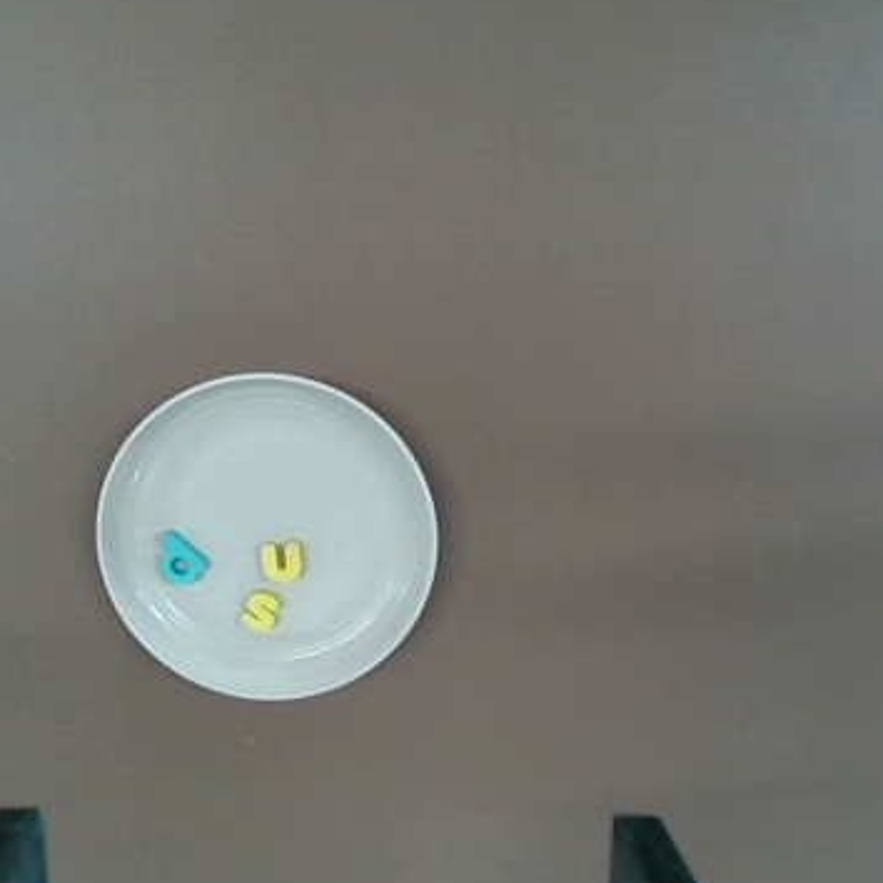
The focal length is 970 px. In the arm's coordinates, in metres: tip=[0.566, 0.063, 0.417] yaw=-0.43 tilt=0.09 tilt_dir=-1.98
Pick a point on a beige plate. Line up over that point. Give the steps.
Beige plate: at (345, 485)
Going straight down, the gripper lands at: (373, 447)
Gap right in the image ≈ -0.016 m
Gap up in the image ≈ -0.024 m
Image right, in the arm's axes = (cos(yaw), sin(yaw)) = (cos(-0.43), sin(-0.43)) = (0.909, -0.417)
Image up, in the arm's axes = (-sin(yaw), cos(yaw)) = (0.417, 0.909)
Move = gap right * image right + gap up * image up = -0.016 * (0.909, -0.417) + (-0.024) * (0.417, 0.909) = (-0.025, -0.015) m
Target = tip + move = (0.566, 0.063) + (-0.025, -0.015) = (0.541, 0.048) m
Distance to move = sqrt((-0.025)^2 + (-0.015)^2) = 0.029 m
Lined up before the move (within 0.02 m)? 0.029 >= 0.02, so no
